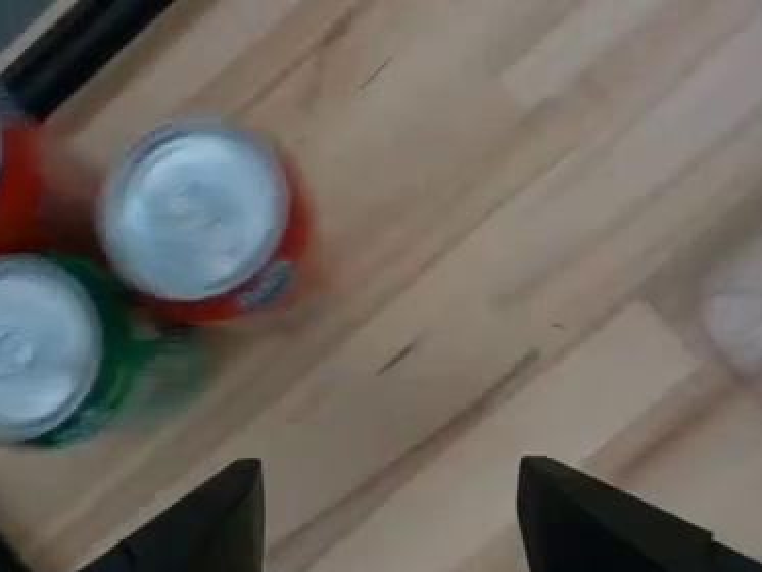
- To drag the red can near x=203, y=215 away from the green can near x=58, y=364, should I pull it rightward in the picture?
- Yes
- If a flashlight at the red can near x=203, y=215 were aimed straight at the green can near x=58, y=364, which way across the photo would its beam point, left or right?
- Left
